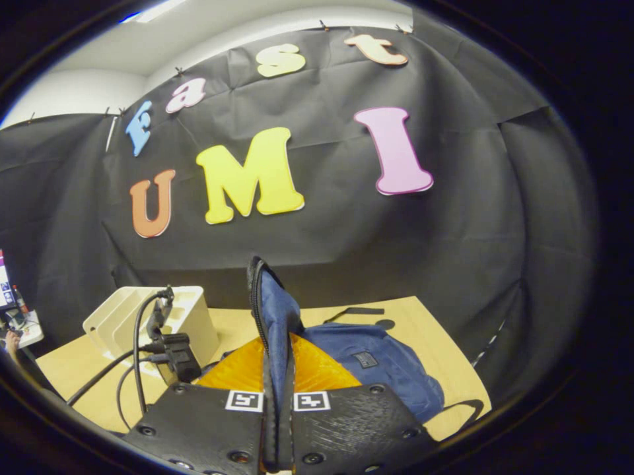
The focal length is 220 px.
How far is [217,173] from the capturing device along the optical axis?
671 mm

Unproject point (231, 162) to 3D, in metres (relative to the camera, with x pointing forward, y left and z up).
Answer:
(0.657, 0.274, 0.296)

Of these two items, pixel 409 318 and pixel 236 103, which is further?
pixel 236 103

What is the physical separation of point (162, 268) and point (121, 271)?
1.300 feet

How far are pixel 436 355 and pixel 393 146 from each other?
596 mm

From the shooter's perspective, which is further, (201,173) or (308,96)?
(201,173)

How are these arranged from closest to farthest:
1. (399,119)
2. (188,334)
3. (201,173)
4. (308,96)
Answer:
(188,334), (399,119), (308,96), (201,173)

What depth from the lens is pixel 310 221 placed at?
0.62m

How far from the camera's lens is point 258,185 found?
25.58 inches

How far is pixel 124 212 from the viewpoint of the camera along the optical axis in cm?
76.8

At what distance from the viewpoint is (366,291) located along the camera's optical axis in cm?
64.7

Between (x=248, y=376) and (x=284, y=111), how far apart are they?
77.6cm

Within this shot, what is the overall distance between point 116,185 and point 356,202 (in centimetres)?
121.5

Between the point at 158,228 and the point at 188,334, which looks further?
the point at 158,228

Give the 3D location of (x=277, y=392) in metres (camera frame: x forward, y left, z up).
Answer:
(0.069, 0.013, -0.074)

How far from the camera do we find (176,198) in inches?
27.93

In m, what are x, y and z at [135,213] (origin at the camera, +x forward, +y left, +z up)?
(0.758, 0.835, 0.158)

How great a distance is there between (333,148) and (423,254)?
1.410 ft

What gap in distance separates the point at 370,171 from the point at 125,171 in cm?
115.9

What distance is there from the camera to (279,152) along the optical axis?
0.62 metres

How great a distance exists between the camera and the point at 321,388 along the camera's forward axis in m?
0.07

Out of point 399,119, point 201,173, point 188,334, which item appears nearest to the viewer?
point 188,334

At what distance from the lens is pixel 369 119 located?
0.54 meters
